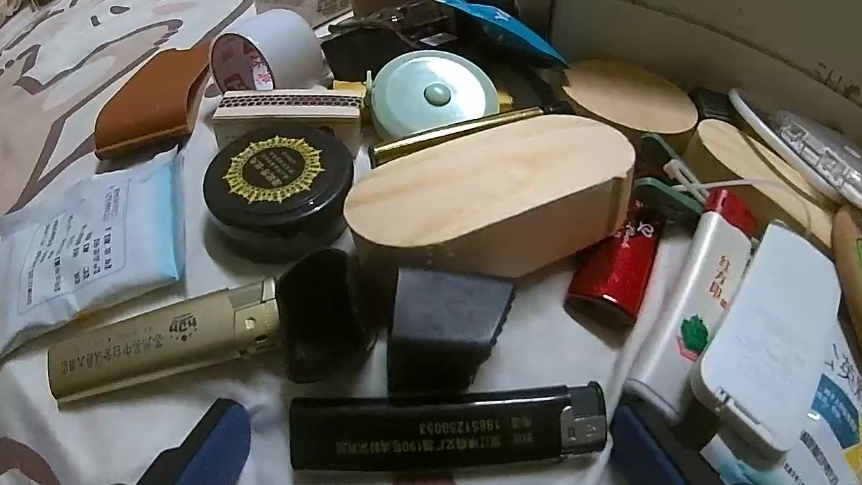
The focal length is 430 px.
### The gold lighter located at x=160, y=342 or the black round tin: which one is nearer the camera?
Pretty sure it's the gold lighter.

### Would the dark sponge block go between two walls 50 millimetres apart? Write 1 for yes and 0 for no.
1

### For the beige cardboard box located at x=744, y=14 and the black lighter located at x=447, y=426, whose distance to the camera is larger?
I'd go with the beige cardboard box.

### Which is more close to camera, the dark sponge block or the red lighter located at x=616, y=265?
The dark sponge block is closest.

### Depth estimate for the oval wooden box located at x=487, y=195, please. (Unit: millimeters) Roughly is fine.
Roughly 108 millimetres.

